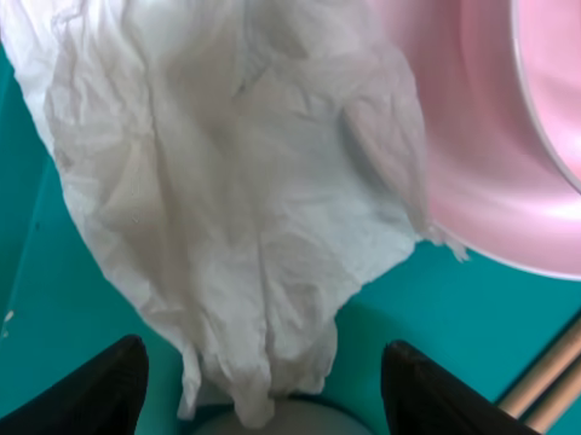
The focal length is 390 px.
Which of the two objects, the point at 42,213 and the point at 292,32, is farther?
the point at 42,213

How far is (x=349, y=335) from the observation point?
15.4cm

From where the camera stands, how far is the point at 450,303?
0.153 meters

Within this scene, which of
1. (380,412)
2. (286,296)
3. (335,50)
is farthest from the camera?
(380,412)

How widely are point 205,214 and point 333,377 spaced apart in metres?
0.090

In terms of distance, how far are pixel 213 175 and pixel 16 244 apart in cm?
8.6

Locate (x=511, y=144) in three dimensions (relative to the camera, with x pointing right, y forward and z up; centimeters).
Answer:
(7.0, 12.9, 2.3)

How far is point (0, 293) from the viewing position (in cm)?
14.1

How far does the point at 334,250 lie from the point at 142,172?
6.3cm

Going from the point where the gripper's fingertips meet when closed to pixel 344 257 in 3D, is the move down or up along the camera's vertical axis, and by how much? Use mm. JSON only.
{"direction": "up", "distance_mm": 21}

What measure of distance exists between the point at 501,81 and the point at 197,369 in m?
0.131

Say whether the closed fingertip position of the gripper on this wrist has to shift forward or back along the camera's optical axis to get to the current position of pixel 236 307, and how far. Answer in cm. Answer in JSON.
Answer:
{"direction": "forward", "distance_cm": 2.5}

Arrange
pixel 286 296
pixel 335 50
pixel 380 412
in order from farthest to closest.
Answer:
1. pixel 380 412
2. pixel 286 296
3. pixel 335 50

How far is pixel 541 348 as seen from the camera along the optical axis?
0.160 metres

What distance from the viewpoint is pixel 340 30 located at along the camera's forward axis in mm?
99

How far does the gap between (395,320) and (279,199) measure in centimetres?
7.4

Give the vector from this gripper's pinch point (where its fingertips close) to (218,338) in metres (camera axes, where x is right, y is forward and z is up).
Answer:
(-0.016, 0.027, -0.004)

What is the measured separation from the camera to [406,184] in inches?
4.26

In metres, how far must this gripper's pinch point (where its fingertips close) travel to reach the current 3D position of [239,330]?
0.028

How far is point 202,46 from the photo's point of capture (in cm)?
10.8

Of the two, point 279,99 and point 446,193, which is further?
point 446,193

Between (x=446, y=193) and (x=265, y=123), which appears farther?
(x=446, y=193)

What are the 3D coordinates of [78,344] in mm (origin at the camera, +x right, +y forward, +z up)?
(-85, 151, -51)

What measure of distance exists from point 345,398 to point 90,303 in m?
0.109

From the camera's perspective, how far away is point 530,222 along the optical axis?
133 millimetres

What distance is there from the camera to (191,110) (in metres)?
0.110

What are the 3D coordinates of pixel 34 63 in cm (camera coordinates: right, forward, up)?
(-7.0, 10.3, 4.2)
